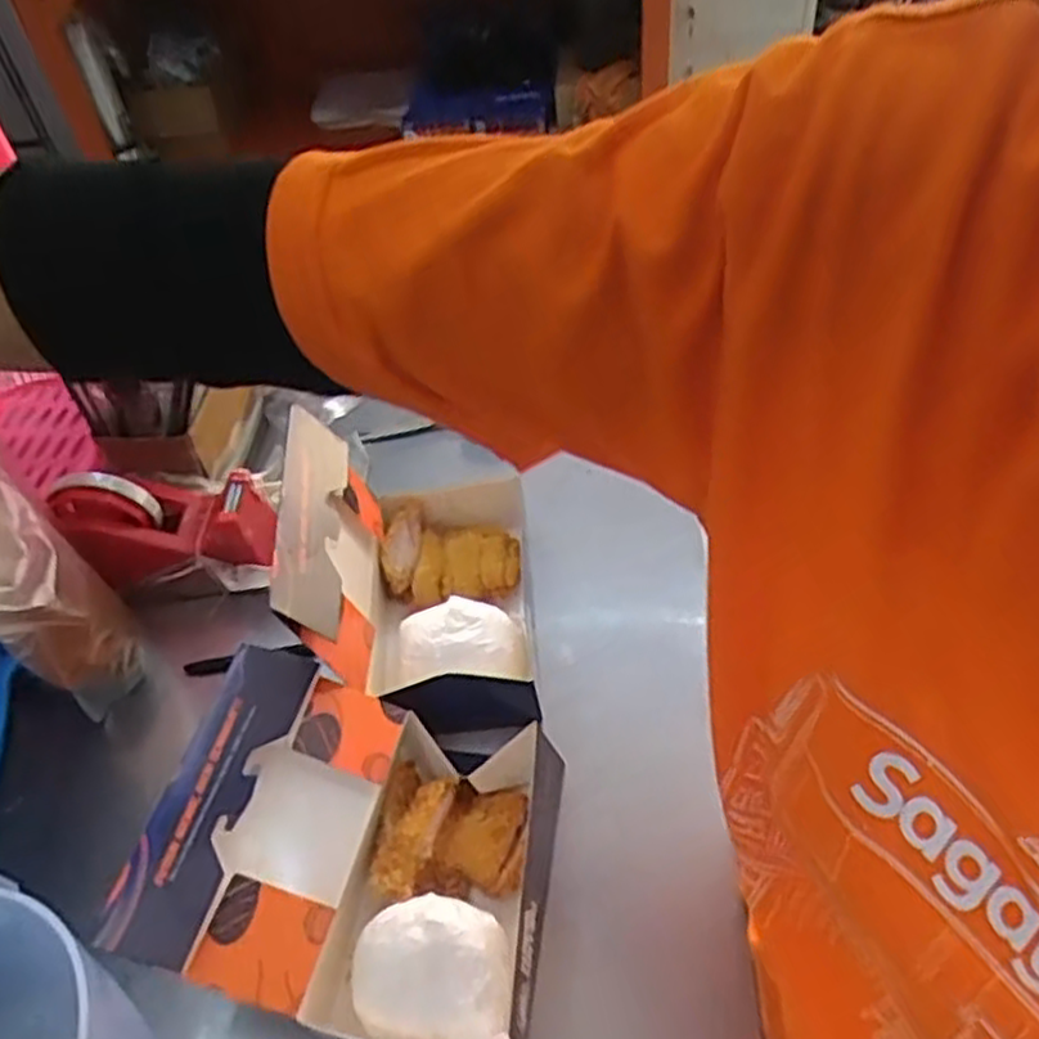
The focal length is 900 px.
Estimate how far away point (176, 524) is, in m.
0.63
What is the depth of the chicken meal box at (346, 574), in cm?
58.8
